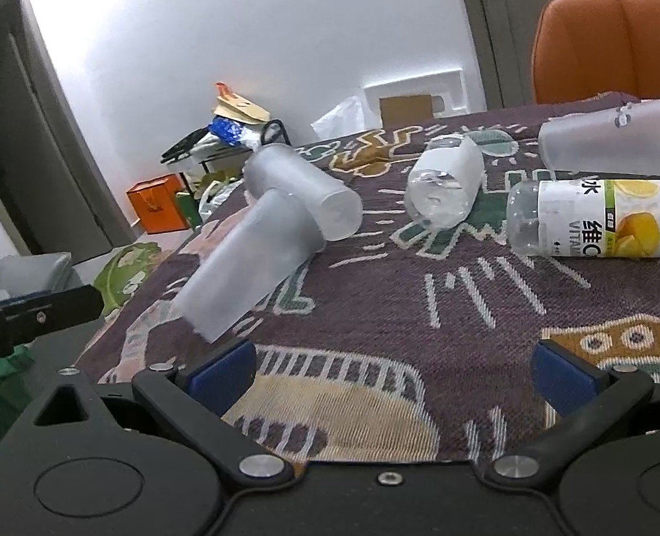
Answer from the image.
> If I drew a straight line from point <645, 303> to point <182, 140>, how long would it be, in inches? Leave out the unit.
90.1
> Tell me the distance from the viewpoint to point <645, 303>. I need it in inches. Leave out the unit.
9.3
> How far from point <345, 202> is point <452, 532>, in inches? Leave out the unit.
15.3
